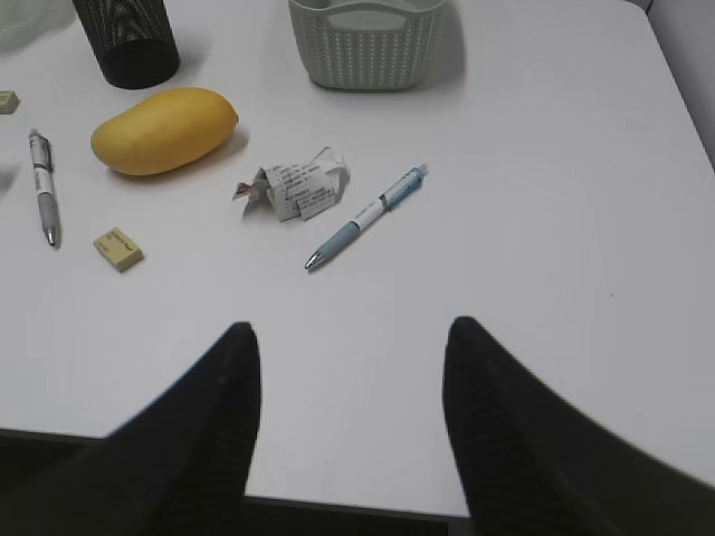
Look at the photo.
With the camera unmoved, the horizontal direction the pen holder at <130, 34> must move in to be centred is right.
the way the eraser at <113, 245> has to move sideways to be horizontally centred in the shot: right.
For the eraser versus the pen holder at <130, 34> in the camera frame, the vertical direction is down.
